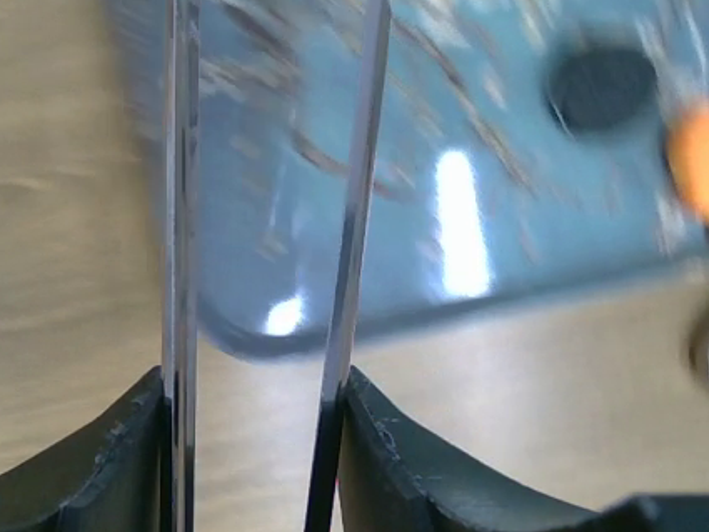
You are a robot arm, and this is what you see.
Viewing the camera frame correctly, on which side of the gripper is the black disc cookie, left or right? right
Hooking the black disc cookie and towing it rightward across the picture would take it which way, toward the centre or away from the centre? away from the centre
